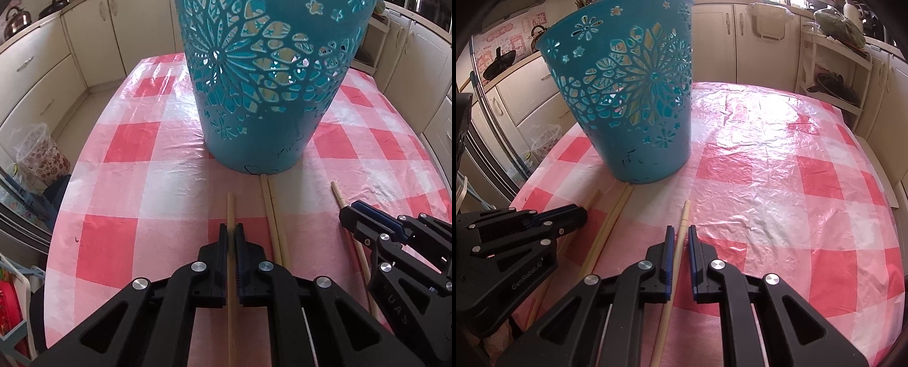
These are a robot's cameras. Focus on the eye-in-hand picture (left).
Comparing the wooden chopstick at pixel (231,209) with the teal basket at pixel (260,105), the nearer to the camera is the teal basket.
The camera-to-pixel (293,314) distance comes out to 4.6 centimetres.
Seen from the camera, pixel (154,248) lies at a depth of 12.3 centimetres.
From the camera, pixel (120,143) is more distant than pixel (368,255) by 5.8 centimetres.
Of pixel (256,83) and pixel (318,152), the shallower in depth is pixel (256,83).
